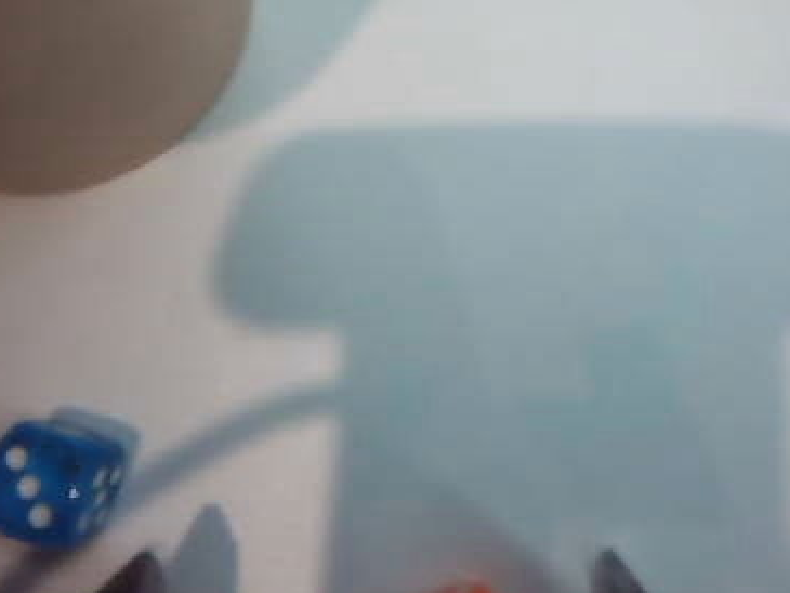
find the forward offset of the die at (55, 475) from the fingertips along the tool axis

14 mm.

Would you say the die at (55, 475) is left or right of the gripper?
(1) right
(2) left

(2) left

